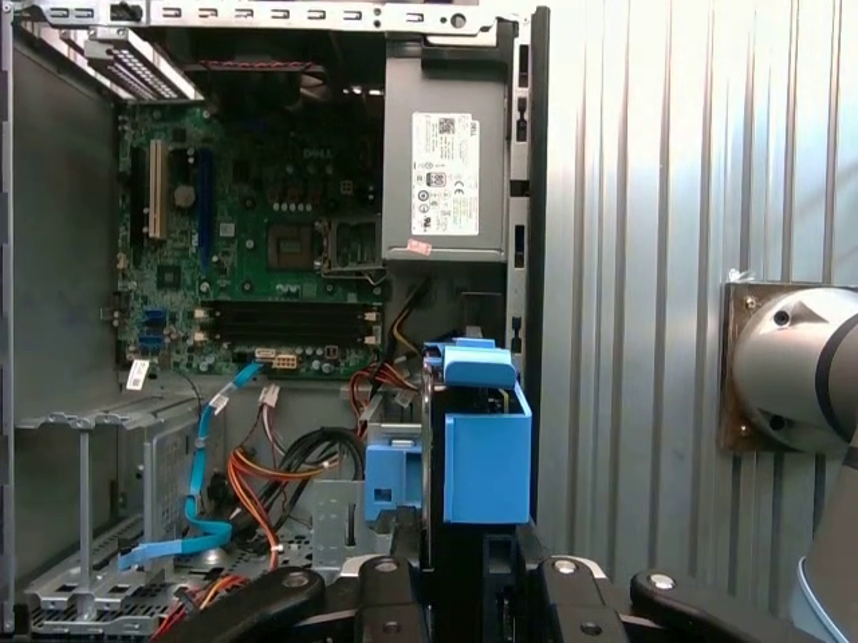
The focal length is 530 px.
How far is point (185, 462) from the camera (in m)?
0.41
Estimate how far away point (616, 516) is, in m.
0.50
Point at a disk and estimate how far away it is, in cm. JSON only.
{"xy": [483, 461], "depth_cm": 11.9}
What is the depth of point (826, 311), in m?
0.43
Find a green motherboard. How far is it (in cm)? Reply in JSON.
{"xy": [254, 241], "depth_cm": 47.4}
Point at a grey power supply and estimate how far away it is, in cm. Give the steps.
Pixel: (445, 168)
Endpoints: (444, 260), (448, 74)
Span in pixels = √((448 - 444)² + (260 - 74)²) = 186 px
Physical span ≈ 11.8 cm
Depth = focal length × physical span / span in pixels = 530 × 11.8 / 186 = 33.6 cm
